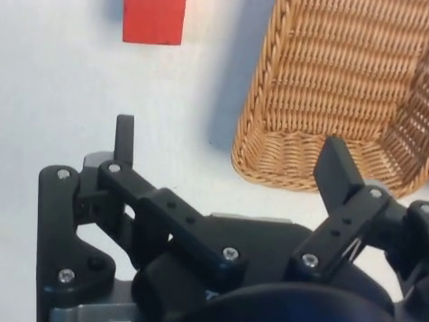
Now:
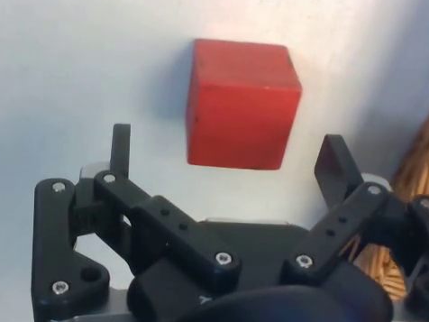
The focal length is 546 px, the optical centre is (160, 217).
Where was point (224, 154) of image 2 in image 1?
[145, 33]
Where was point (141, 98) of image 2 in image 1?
[93, 5]
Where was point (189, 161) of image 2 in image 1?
[123, 39]
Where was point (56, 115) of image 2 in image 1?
[38, 19]
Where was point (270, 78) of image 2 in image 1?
out of view
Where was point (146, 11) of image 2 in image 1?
out of view
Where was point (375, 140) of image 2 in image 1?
[250, 33]
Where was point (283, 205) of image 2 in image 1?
[196, 85]
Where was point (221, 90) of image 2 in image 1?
out of view
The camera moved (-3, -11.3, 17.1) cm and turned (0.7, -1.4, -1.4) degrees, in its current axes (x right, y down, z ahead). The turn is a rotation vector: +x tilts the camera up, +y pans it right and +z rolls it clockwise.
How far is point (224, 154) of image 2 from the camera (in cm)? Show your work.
Same point in image 1: (145, 33)
Lens distortion: small
Corrected for the turn = (145, 33) rotated by (-0.7, 1.4, 1.4) degrees = (163, 40)
Disparity in y = 40 - 154 = -114 px
Pixels from centre = 40 - 217 = -177 px
Depth = (focal length · move down - pixels from centre · move ahead) / disparity = (546 · (-11.3) - (-177) · 17.1) / (-114) = (-6169.8 - (-3026.7)) / (-114) = -3143.1 / (-114) = 27.6 cm
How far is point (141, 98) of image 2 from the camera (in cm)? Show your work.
Same point in image 1: (93, 5)
Lens distortion: small
Corrected for the turn = (93, 5) rotated by (-0.7, 1.4, 1.4) degrees = (112, 12)
Disparity in y = 12 - 98 = -86 px
Pixels from centre = 12 - 217 = -205 px
Depth = (focal length · move down - pixels from centre · move ahead) / disparity = (546 · (-11.3) - (-205) · 17.1) / (-86) = (-6169.8 - (-3505.5)) / (-86) = -2664.3 / (-86) = 31.0 cm
